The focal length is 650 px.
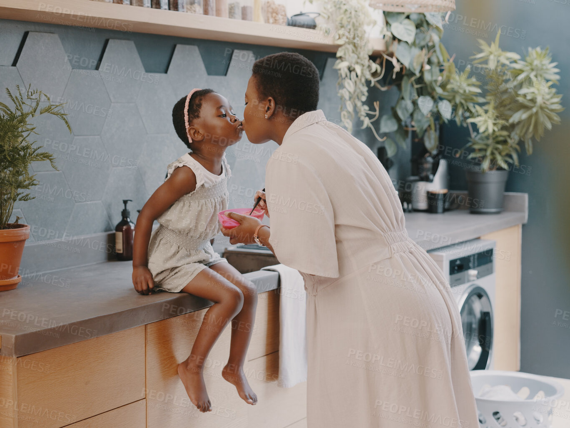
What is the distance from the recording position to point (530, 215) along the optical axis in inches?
140

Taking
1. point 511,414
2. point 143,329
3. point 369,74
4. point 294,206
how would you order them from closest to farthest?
point 294,206, point 143,329, point 511,414, point 369,74

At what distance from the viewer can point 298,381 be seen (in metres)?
2.09

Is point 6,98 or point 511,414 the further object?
point 511,414

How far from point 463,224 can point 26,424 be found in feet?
7.37

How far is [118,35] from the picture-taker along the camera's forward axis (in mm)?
2279

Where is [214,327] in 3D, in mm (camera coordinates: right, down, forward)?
(-188, 301, 1731)

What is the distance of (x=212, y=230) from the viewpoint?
6.19 ft

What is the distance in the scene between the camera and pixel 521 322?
3.62m

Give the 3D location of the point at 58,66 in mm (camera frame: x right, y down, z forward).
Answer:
(-733, -475, 2103)

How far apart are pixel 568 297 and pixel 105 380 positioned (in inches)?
106

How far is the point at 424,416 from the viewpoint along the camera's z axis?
59.9 inches

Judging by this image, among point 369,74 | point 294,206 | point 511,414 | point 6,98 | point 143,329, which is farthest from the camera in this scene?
point 369,74

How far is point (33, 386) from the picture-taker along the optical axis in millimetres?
1374

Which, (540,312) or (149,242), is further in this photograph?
(540,312)

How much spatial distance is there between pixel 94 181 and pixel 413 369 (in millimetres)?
1297

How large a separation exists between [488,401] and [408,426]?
1102 mm

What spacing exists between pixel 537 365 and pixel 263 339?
85.9 inches

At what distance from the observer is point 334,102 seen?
10.8ft

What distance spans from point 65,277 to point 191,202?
0.50 m

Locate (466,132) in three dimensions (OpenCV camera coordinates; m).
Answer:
(1.04, -0.47, 3.76)

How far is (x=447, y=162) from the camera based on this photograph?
382 centimetres

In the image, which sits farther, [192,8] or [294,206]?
[192,8]
